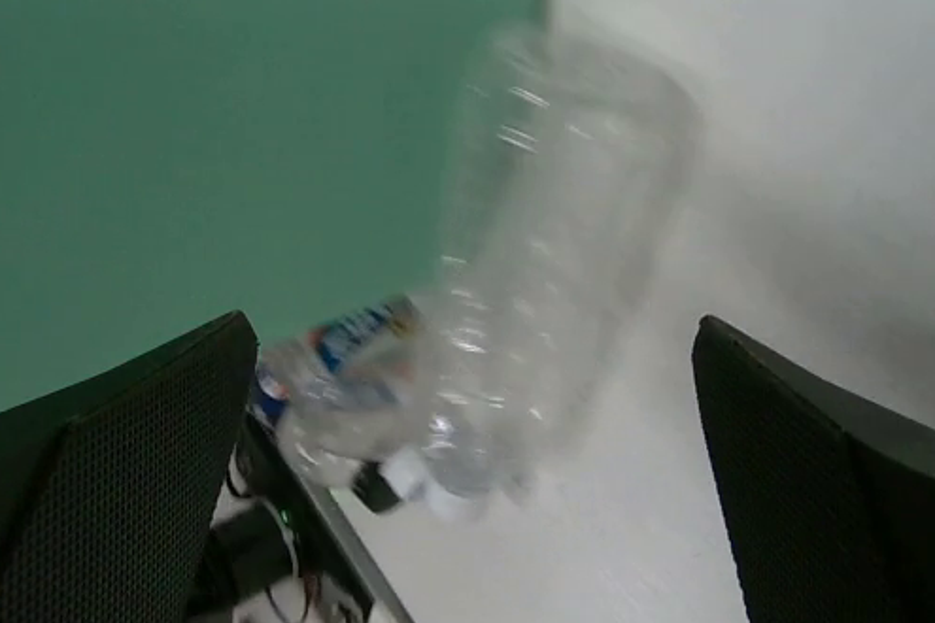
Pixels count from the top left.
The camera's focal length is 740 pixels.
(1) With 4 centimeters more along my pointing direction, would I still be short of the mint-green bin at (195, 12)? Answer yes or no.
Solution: Yes
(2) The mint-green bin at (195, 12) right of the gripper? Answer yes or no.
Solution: No
